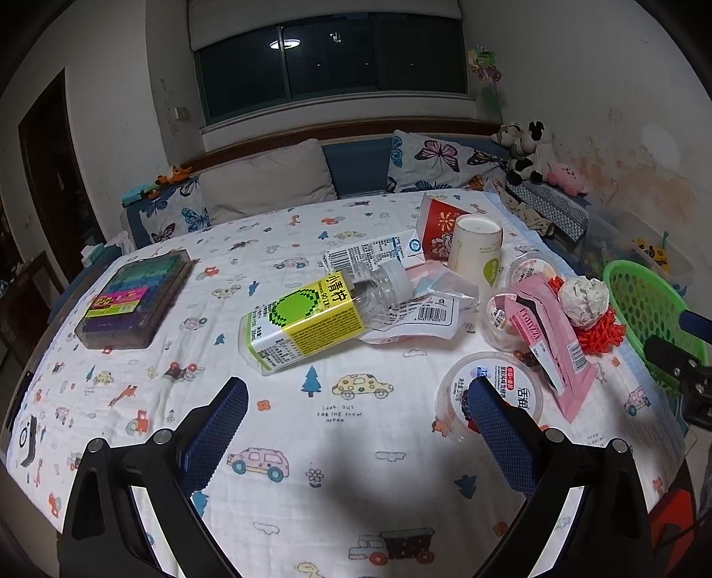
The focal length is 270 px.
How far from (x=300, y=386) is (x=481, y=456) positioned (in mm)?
164

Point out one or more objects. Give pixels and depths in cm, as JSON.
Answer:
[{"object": "patterned tablecloth", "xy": [338, 503], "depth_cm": 15.4}, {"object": "yellow-green label", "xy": [307, 323], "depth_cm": 22.0}]

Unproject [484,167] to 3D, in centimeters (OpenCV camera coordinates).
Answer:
(61.3, -63.7, 108.0)

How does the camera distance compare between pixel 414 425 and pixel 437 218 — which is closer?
pixel 414 425

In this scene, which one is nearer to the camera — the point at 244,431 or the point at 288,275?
the point at 244,431

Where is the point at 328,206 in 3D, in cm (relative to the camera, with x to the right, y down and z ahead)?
(-5.8, -20.6, 56.4)

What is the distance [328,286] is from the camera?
24.0 cm

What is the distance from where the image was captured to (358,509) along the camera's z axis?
5.88 inches

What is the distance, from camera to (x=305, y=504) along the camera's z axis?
0.154 meters

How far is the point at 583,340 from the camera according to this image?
0.202m

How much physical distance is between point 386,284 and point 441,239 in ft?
0.441

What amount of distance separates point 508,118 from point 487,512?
6.217 feet

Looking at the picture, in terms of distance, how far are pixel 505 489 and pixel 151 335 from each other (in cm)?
43.9

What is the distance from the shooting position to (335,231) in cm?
46.5

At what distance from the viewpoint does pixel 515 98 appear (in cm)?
107.5

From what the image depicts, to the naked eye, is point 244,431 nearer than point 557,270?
Yes

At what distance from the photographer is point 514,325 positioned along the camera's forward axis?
19.0 cm

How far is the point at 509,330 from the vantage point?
20.9 centimetres
